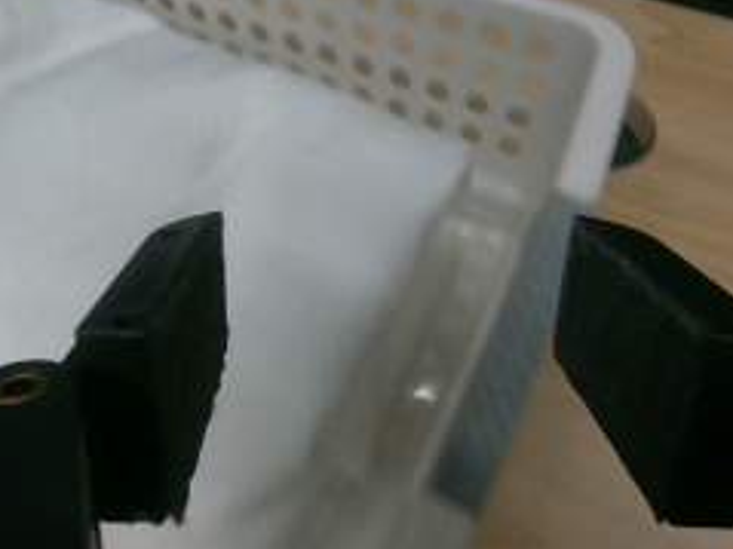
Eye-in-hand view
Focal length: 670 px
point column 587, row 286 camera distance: 0.094 m
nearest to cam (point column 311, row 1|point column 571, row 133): point column 571, row 133
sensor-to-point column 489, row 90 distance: 0.229 m
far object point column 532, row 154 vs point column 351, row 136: point column 532, row 154
